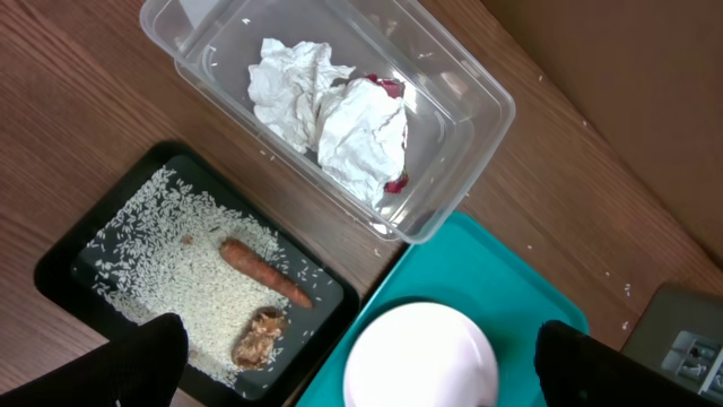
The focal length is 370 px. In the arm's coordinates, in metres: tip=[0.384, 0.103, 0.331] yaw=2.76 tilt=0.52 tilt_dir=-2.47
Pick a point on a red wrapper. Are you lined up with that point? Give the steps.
Red wrapper: pixel (388, 89)
Going straight down, the gripper lands at: (281, 232)
Offset right in the image ≈ 0.109 m
Offset up in the image ≈ 0.157 m
Image right, in the arm's axes = (cos(yaw), sin(yaw)) = (cos(2.76), sin(2.76)) = (-0.928, 0.372)
Image up, in the arm's axes = (-sin(yaw), cos(yaw)) = (-0.372, -0.928)
Move = offset right · image right + offset up · image up = 0.109 · (-0.928, 0.372) + 0.157 · (-0.372, -0.928) = (-0.160, -0.105) m
Target = tip + move = (0.384, 0.103) + (-0.160, -0.105) = (0.224, -0.002) m
Length of the move = √((-0.160)² + (-0.105)²) = 0.191 m
Lined up (within 0.02 m)? 0.191 ≥ 0.02, so no
